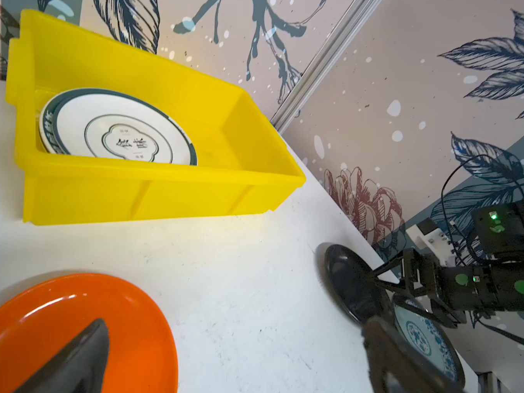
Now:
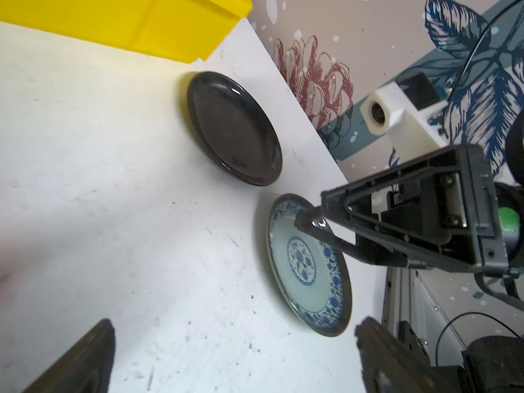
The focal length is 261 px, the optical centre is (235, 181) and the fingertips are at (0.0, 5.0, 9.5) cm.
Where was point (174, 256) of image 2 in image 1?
[264, 375]
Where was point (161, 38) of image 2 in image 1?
[247, 207]
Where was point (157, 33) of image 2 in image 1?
[245, 205]
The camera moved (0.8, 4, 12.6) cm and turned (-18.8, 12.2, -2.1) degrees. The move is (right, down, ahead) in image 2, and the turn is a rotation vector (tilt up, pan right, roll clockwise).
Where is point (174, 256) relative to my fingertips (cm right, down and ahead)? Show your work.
Match in image 1: (264, 375)
Lens distortion: small
Without the rotation = (264, 375) rotated by (18.8, -12.2, 2.1) degrees = (203, 265)
Parallax in x = 203 − 174 = 29 px
Pixels from centre = 203 − 235 = -32 px
Depth = (focal length × move right − pixels from centre × move ahead) / parallax = (261 × 0.8 − (-32) × 12.6) / 29 = (208.8 − (-403.2)) / 29 = 612 / 29 = 21.1 cm
Right of the camera ≈ -4.9 cm
Down from the camera ≈ 5.6 cm
From the fingertips = (right, down, depth) − fingertips = (-4.9, 5.6, 21.1) − (0.0, 5.0, 9.5) = (-4.9, 0.6, 11.6) cm
Between the fingers? no
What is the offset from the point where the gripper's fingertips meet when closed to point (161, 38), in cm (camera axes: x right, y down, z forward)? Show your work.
Match in image 1: (247, 207)
Lens distortion: small, but non-square pixels can throw off triangulation
Depth ≈ 27.1 cm
Right of the camera ≈ -7.6 cm
Down from the camera ≈ -13.9 cm
From the fingertips = (right, down, depth) − fingertips = (-7.6, -13.9, 27.1) − (0.0, 5.0, 9.5) = (-7.6, -18.9, 17.6) cm
Between the fingers? no
